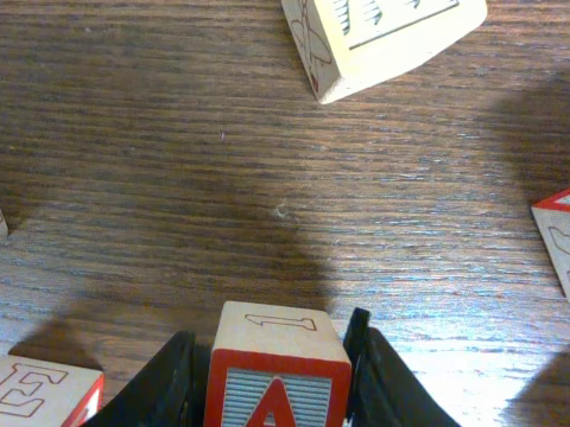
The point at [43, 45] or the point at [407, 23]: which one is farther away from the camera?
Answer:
point at [43, 45]
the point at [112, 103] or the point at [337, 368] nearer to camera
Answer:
point at [337, 368]
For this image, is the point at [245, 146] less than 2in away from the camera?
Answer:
Nope
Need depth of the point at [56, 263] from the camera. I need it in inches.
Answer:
4.2
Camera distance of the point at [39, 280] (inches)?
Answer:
4.2
